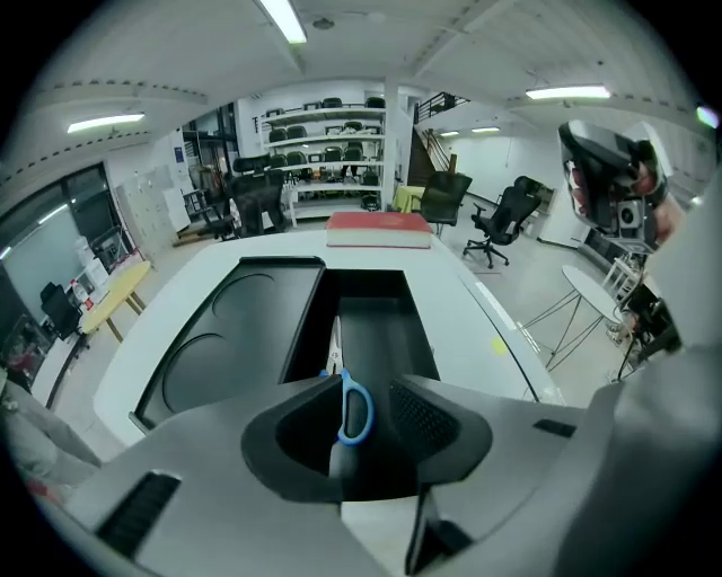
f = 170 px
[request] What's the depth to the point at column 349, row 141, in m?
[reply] 2.4 meters.
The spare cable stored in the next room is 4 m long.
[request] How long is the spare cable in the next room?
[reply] The spare cable is 4 m long.
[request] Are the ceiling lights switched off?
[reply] No, they're on.
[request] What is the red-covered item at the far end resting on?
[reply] The white tabletop.
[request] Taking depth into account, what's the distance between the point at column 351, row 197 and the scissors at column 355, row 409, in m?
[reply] 4.1 meters.
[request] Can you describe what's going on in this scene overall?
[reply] A gripper is reaching over a white table, with blue-handled scissors between its jaws above an open black compartment. A thick red item lies at the far end of the table. Behind it is a bright, white-walled room with office chairs, shelves and a few smaller tables.
